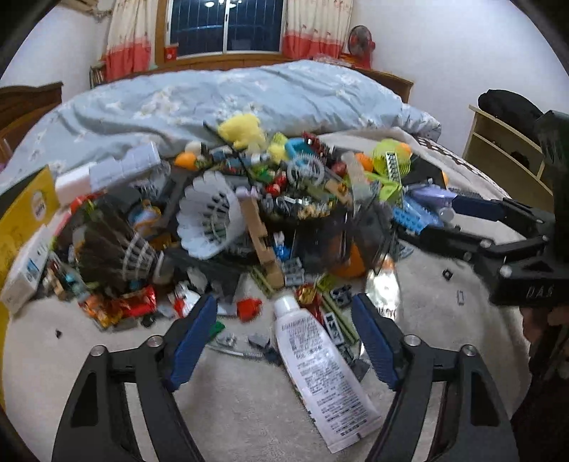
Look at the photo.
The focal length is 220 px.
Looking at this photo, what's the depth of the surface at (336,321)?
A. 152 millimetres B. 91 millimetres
A
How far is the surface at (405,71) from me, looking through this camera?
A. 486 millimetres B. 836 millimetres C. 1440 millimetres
C
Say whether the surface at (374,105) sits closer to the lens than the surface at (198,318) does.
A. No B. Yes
A
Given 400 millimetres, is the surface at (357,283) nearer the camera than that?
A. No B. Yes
B
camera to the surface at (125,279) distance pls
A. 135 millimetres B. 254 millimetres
A
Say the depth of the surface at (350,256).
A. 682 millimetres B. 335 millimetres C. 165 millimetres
C
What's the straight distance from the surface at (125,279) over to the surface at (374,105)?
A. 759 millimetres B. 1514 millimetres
A
